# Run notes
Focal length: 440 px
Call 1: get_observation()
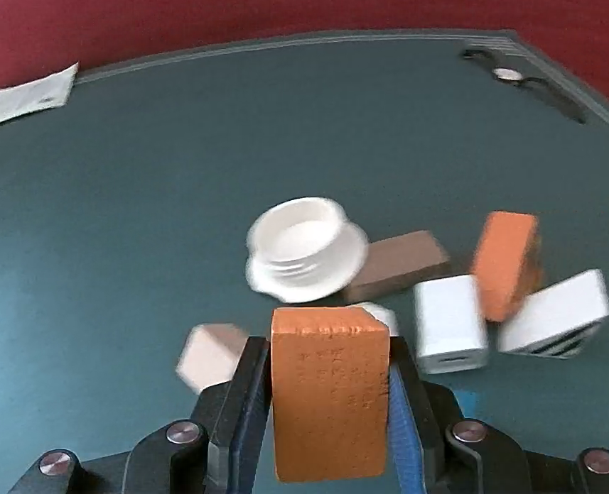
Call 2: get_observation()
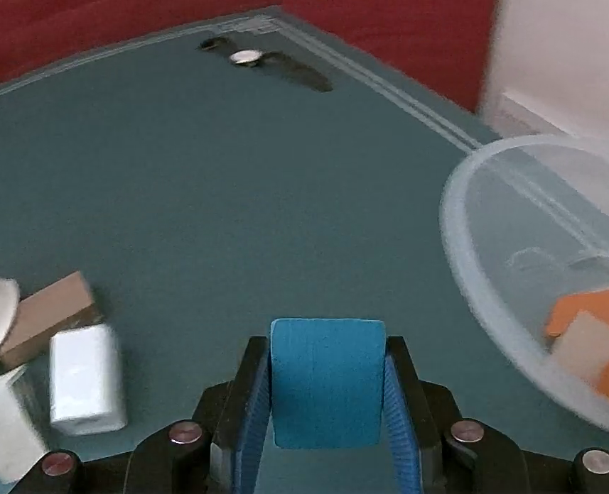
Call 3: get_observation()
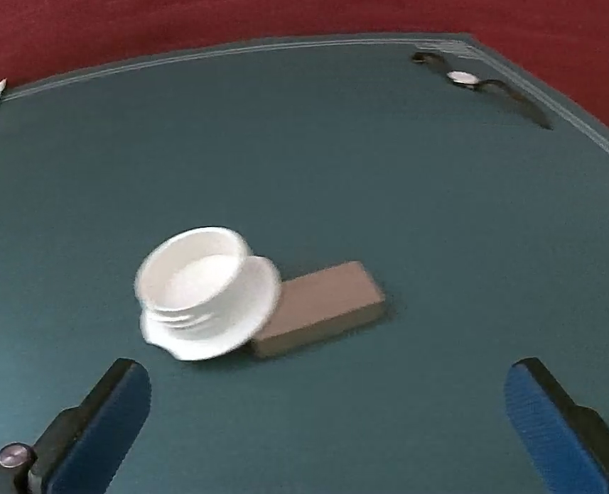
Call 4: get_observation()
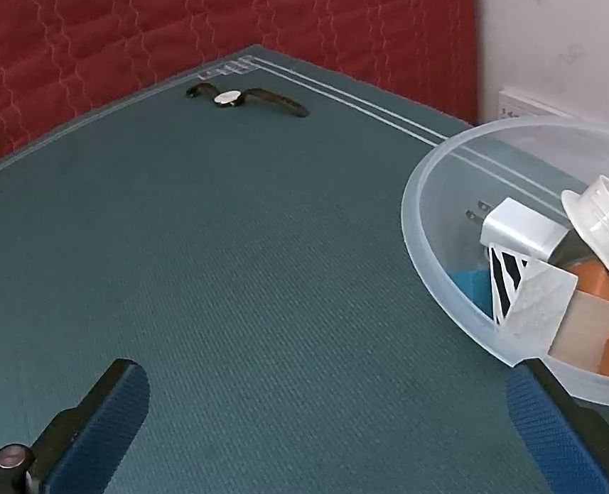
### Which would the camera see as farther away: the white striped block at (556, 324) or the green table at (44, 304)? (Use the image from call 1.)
The green table.

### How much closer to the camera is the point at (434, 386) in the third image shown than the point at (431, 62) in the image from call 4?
61.8 centimetres.

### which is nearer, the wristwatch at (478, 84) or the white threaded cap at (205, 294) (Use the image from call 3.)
The white threaded cap.

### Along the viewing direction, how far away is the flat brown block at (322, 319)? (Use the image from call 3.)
18.2 centimetres.

